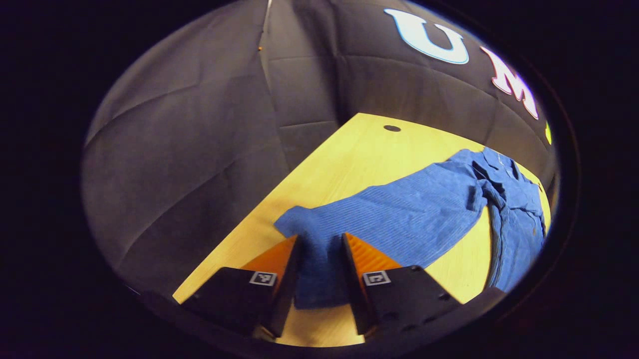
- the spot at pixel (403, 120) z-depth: 0.480m
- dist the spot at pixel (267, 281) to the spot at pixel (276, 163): 0.621m
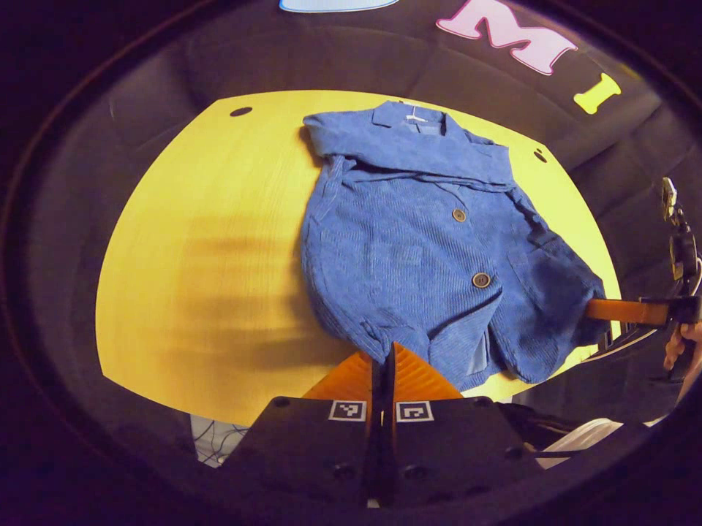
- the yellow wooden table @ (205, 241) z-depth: 0.261m
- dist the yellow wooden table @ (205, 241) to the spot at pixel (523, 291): 0.426m
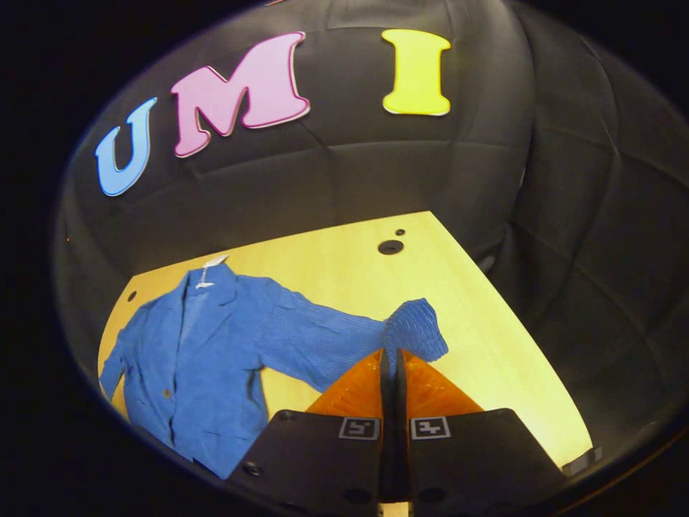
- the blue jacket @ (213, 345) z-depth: 0.289m
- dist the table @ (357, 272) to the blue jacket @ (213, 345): 0.287m
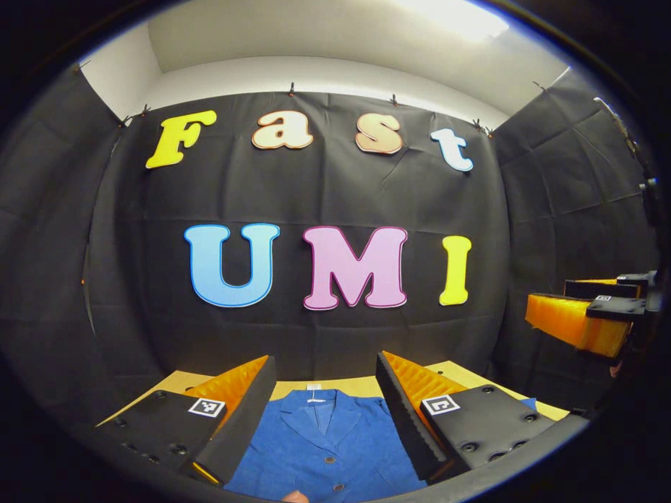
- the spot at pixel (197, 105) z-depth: 0.703m
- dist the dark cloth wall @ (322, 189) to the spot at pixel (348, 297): 0.418m
